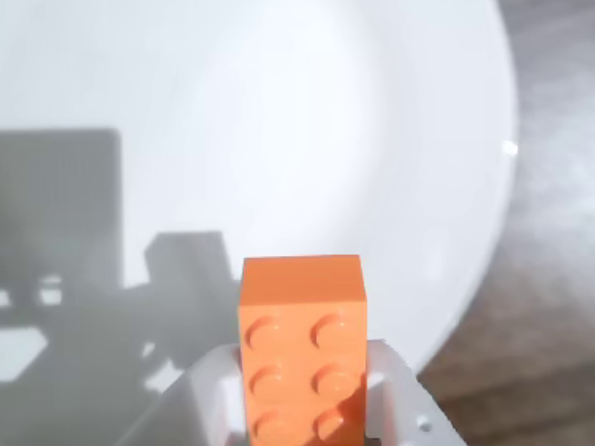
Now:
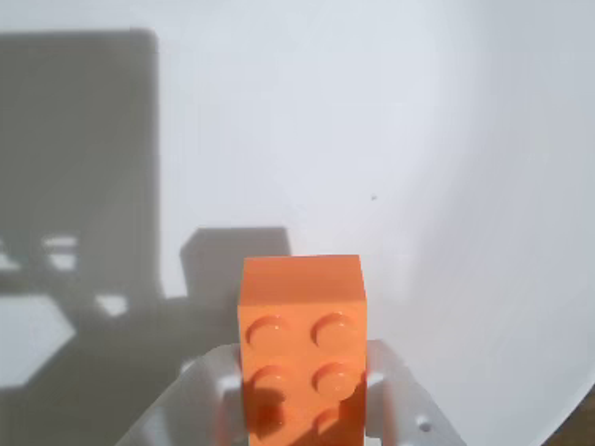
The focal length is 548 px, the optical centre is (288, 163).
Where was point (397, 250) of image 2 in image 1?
[324, 247]
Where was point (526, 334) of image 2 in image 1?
[407, 301]
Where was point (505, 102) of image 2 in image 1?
[400, 140]
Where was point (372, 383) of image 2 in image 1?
on the gripper
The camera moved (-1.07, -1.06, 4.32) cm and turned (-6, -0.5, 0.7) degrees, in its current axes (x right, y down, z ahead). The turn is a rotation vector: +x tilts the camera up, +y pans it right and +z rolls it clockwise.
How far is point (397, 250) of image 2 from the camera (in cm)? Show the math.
Same point in image 1: (324, 247)
Lens distortion: small
With the camera's turn undone = (324, 247) rotated by (6, 0.5, -0.7) degrees = (329, 189)
Disparity in x = 329 - 397 = -68 px
Pixels from centre = 329 - 288 = 41 px
Depth = (focal length * move right - pixels from centre * move ahead) / disparity = (548 * (-1.07) - 41 * 4.32) / (-68) = (-586.36 - 177.12) / (-68) = -763.48 / (-68) = 11.2 cm
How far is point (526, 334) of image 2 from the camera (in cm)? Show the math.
Same point in image 1: (407, 301)
Lens distortion: small
With the camera's turn undone = (407, 301) rotated by (6, 0.5, -0.7) degrees = (411, 240)
Disparity in x = 411 - 526 = -115 px
Pixels from centre = 411 - 288 = 123 px
Depth = (focal length * move right - pixels from centre * move ahead) / disparity = (548 * (-1.07) - 123 * 4.32) / (-115) = (-586.36 - 531.36) / (-115) = -1117.72 / (-115) = 9.7 cm
